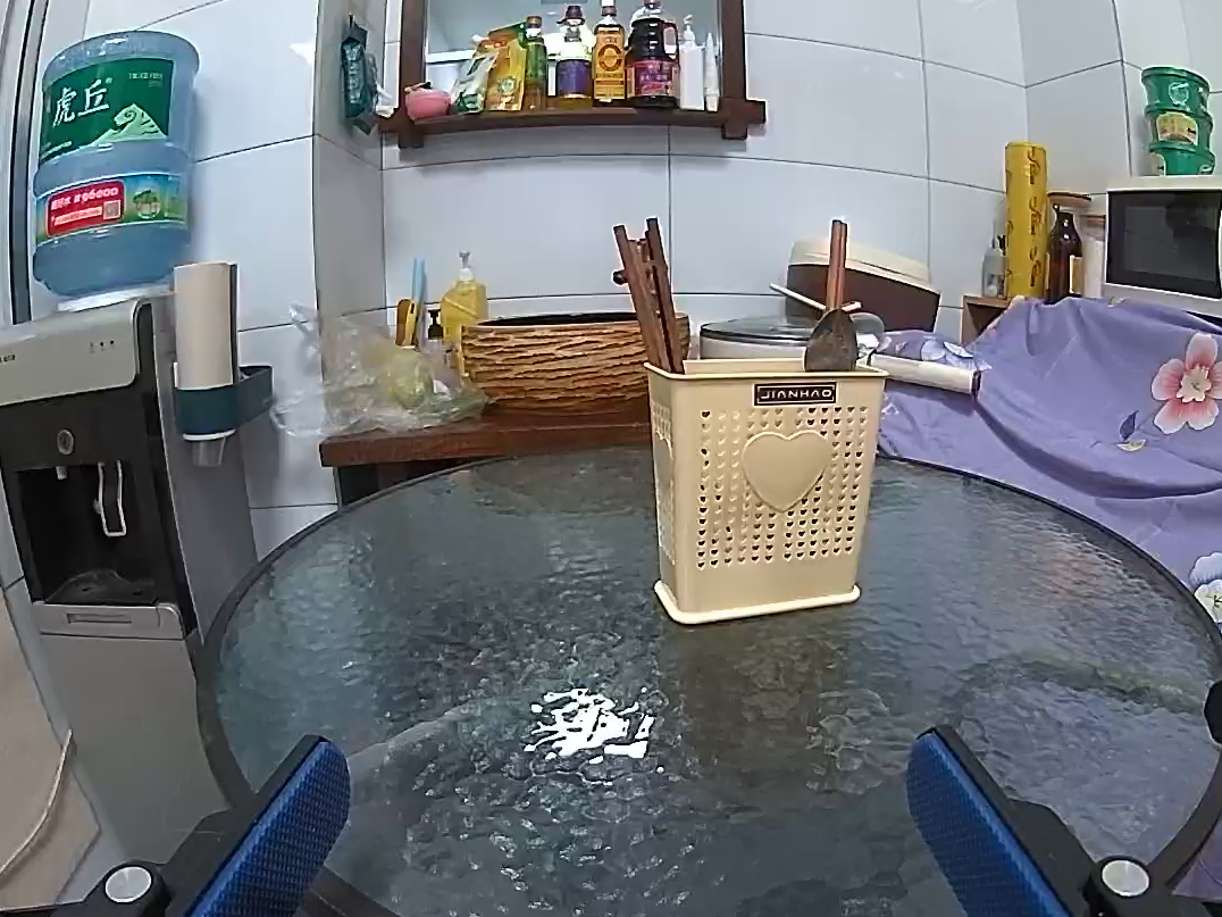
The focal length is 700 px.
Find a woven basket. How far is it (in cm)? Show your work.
Pixel: (560, 361)
Endpoints: (551, 315), (556, 409)
Size in pixels = sqrt((556 - 551)^2 + (409 - 315)^2) = 94 px
Actual size ≈ 14.3 cm
Depth = focal length * actual size / size in pixels = 700 * 14.3 / 94 = 106.5 cm
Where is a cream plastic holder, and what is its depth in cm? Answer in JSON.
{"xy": [761, 449], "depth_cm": 40.5}
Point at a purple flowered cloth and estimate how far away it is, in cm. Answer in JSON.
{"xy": [1185, 480], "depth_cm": 71.8}
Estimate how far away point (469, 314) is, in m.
1.295
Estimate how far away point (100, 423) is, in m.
0.712
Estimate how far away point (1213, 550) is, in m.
0.647
